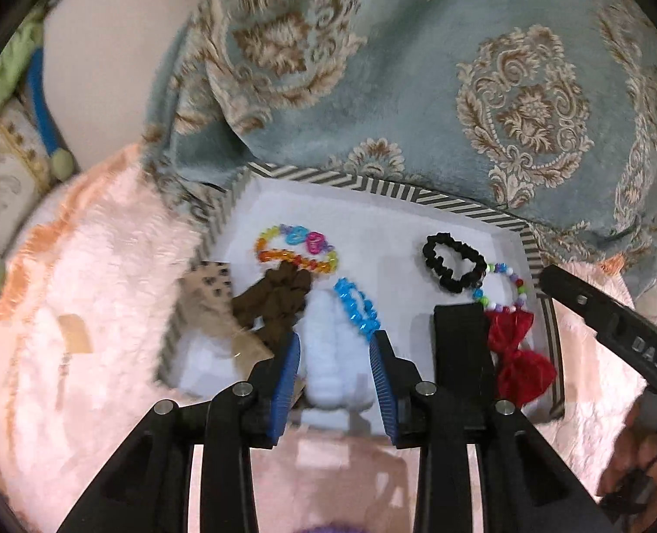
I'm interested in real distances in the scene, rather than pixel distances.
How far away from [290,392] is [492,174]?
0.975 ft

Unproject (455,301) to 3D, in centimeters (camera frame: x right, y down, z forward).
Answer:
(11.7, 3.2, 22.7)

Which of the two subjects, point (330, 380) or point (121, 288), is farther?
point (121, 288)

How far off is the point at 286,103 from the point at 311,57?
0.194 ft

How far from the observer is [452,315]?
0.637 feet

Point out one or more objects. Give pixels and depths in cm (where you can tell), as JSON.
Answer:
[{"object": "blue bead bracelet", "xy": [357, 308]}, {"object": "striped-rim tray", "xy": [379, 190], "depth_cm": 26.5}, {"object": "brown scrunchie", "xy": [277, 301], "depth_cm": 19.3}, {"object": "rainbow bracelet", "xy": [296, 249]}, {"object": "blue-grey damask blanket", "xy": [423, 86], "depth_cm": 21.9}, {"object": "black block", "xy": [462, 352], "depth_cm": 17.5}]

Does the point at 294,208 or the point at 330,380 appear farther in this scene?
the point at 294,208

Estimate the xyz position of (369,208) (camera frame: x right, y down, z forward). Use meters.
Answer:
(0.043, -0.061, 0.272)

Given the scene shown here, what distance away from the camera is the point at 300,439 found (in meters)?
0.156

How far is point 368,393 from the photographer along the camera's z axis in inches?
6.10

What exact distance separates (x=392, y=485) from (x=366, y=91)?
1.141 ft

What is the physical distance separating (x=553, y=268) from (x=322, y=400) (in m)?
0.170

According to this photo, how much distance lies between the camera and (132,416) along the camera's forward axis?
142mm

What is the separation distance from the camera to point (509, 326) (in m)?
0.196

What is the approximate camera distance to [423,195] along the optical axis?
10.21 inches

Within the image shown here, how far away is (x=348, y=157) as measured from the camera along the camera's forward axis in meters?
0.266

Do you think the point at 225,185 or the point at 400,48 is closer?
the point at 400,48

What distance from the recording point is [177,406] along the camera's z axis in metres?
0.068
